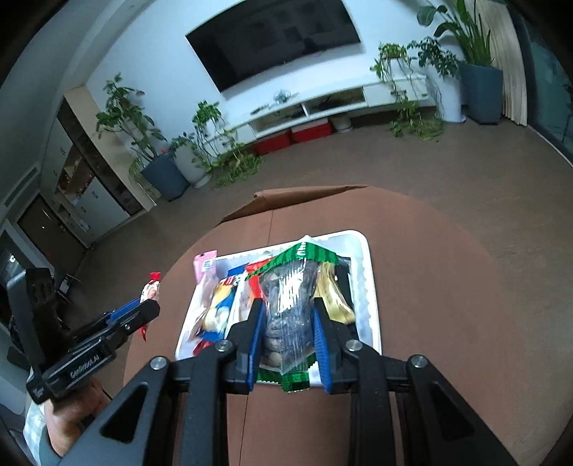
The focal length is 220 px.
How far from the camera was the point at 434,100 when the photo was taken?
1.18 m

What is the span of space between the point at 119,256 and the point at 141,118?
1661mm

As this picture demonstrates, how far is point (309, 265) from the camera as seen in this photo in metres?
0.12

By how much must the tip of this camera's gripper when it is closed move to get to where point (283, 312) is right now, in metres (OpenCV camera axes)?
(-0.003, -0.004, -0.023)

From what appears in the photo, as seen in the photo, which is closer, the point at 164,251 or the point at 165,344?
the point at 165,344

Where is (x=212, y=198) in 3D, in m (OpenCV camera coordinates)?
(-0.659, -0.428, 1.809)

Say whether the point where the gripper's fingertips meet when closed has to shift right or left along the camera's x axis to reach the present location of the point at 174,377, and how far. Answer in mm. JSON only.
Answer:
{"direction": "left", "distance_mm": 42}

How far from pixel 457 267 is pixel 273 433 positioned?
11.38 inches

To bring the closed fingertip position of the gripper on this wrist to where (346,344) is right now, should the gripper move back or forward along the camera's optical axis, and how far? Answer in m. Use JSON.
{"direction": "back", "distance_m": 0.051}

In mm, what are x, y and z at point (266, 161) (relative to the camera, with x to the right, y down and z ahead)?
(-186, -750, 1823)

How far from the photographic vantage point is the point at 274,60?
135.0 centimetres

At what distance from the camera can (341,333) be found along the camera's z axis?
87mm

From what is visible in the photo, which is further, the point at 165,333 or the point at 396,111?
the point at 396,111

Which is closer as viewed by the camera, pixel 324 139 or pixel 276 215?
pixel 276 215

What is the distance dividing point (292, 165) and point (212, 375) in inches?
65.05

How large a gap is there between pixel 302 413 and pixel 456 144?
163.2cm

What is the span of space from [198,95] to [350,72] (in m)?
1.39

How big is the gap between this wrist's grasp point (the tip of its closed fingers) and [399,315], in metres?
0.15

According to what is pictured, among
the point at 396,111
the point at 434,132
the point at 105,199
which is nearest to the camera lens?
the point at 434,132

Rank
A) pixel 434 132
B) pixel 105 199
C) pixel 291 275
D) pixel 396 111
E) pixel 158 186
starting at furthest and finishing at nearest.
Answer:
1. pixel 105 199
2. pixel 158 186
3. pixel 396 111
4. pixel 434 132
5. pixel 291 275

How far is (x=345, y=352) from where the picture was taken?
0.07m

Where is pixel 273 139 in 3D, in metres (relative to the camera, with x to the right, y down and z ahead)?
(-0.130, -0.947, 1.764)

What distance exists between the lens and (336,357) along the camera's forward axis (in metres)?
0.07

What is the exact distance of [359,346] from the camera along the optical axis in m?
0.07

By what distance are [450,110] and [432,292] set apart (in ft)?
5.97

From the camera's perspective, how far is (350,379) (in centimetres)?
6.4

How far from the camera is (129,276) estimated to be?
1.68 metres
